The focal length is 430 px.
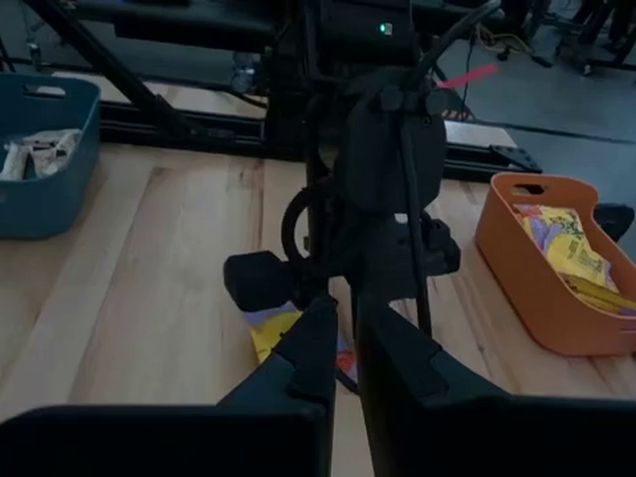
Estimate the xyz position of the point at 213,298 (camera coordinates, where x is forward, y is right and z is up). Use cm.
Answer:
(39.2, -9.7, -5.6)

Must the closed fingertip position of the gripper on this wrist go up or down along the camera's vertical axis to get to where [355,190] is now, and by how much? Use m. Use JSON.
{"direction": "up", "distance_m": 0.045}

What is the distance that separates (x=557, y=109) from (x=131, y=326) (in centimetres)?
364.6

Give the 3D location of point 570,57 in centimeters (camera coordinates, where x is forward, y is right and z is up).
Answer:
(406.9, 231.8, 166.7)

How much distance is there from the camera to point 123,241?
0.422m

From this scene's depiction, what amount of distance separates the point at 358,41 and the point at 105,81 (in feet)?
1.710

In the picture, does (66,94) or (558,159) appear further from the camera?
(558,159)

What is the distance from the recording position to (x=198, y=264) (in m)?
0.419

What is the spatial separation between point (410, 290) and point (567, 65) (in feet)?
15.476

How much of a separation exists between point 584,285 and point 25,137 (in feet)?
2.031

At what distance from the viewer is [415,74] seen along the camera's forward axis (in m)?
0.231

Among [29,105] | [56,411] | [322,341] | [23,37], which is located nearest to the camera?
[56,411]

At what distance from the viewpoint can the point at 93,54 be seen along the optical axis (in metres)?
0.471

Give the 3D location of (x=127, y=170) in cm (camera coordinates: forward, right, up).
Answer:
(50.7, -23.1, 8.3)

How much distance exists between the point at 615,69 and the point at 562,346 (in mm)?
4864

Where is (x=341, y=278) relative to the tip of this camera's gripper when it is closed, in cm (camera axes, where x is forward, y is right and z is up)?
(33.3, 1.9, -2.2)

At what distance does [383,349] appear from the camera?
0.249 feet

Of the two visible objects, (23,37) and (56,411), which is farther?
(23,37)

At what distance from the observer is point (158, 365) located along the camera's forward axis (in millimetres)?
333

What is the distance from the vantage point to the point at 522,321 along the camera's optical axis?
44.5 centimetres

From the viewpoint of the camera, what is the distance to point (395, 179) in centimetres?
23.4

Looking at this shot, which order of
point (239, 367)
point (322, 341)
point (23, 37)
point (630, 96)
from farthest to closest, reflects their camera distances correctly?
1. point (630, 96)
2. point (23, 37)
3. point (239, 367)
4. point (322, 341)

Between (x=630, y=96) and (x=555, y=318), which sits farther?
(x=630, y=96)

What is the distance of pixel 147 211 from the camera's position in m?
0.461

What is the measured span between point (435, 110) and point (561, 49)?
4.799 metres

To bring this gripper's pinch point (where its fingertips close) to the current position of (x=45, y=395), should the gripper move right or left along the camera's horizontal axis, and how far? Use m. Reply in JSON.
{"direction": "left", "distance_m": 0.202}

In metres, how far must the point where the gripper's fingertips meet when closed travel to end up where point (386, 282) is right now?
0.168
